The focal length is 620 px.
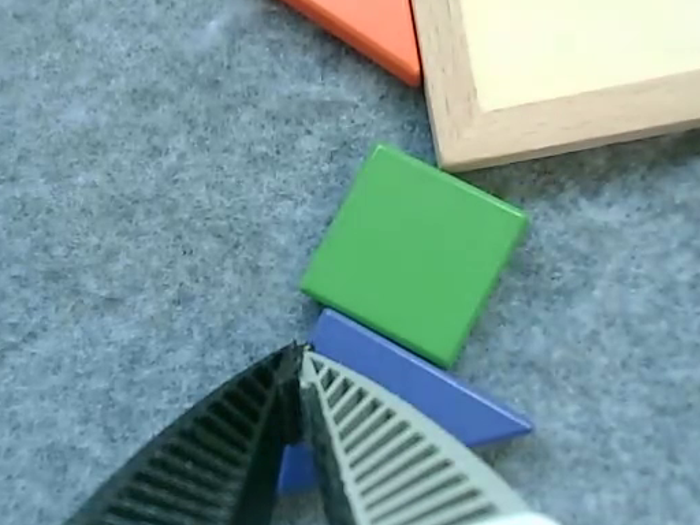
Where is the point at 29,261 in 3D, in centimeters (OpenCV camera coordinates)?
(-7.6, 0.0, 14.5)

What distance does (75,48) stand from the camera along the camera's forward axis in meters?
0.147

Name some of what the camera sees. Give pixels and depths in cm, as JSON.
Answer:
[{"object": "dark blue triangle", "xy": [431, 387], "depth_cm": 12.2}, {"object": "green square", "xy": [417, 252], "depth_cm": 12.6}]

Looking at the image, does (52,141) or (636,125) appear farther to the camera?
(52,141)

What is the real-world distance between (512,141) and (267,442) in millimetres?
76

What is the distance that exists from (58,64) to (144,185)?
37mm

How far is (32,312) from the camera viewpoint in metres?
0.144

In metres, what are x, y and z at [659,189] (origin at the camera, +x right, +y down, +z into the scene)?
(0.064, -0.015, 0.131)

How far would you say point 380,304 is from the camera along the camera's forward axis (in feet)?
0.411

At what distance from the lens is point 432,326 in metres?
0.124

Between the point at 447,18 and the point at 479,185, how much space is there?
35 mm

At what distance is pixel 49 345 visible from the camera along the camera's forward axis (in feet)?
0.467

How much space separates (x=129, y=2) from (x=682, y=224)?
0.438ft

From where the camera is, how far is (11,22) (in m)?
0.150

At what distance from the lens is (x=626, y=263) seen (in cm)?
13.0

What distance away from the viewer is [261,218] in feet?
0.458
